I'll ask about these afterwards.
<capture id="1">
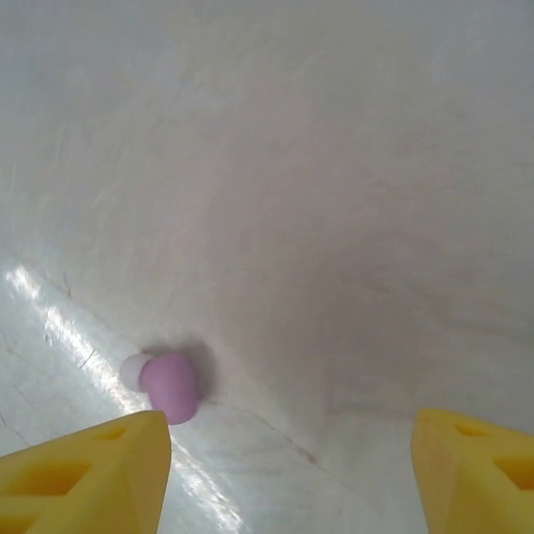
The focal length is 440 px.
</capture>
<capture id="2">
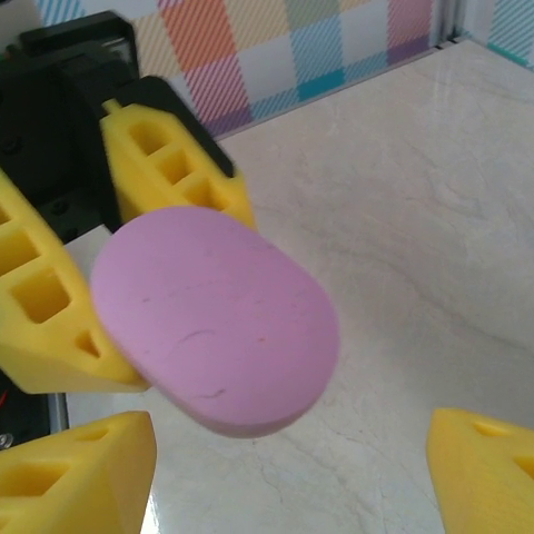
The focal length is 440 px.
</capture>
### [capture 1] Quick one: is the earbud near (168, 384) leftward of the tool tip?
yep

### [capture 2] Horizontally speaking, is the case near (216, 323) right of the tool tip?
nope

